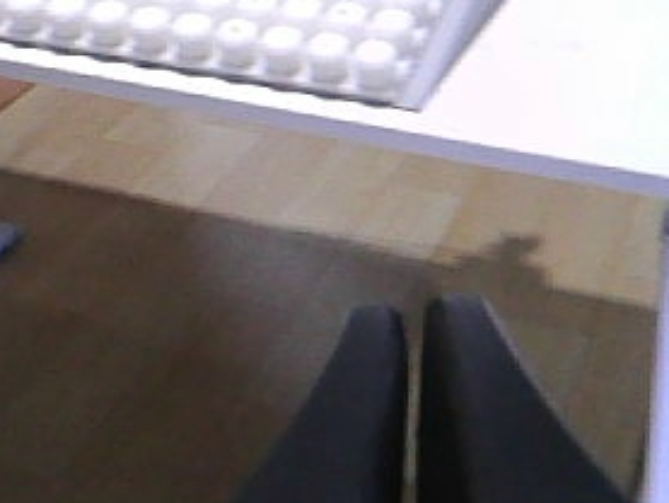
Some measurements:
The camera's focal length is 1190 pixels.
Which is nearer to the camera, would you say: the spot at (361, 492) or the spot at (76, 66)?
a. the spot at (76, 66) b. the spot at (361, 492)
Answer: b
Of the spot at (233, 216) and the spot at (189, 39), which lies nearer to the camera?
a. the spot at (189, 39) b. the spot at (233, 216)
Answer: a
is the spot at (324, 39) further away than 200 cm from cam
a. Yes b. No
Answer: b
What's the distance to the spot at (245, 107) from the camera position?
a. 71 cm b. 430 cm c. 236 cm d. 130 cm
Answer: a
how far is it the spot at (324, 39) to the spot at (129, 35)
a. 13 cm b. 21 cm
Answer: a
Give the depth of the spot at (129, 35) relative to the camera.
a. 40 cm b. 141 cm c. 75 cm
Answer: c
